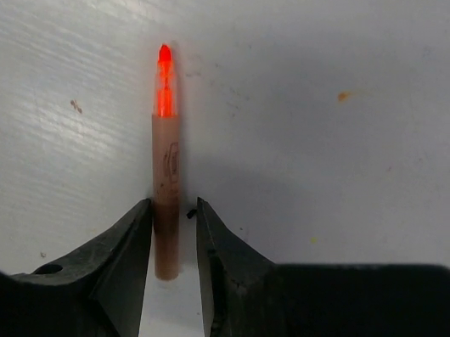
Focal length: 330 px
Q1. Would moving the gripper 3.4 centimetres in its pointing direction leave it still before the pen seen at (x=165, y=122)?
A1. No.

